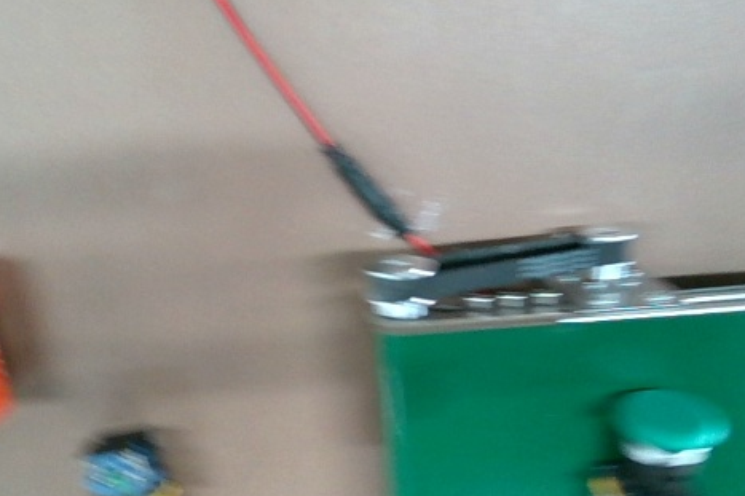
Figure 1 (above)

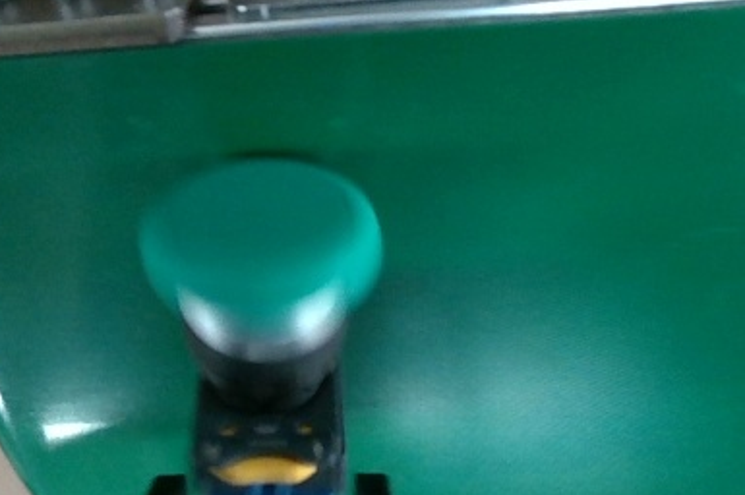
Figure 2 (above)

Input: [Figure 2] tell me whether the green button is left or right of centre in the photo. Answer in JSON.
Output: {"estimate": "left"}
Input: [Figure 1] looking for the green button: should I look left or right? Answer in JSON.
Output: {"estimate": "right"}
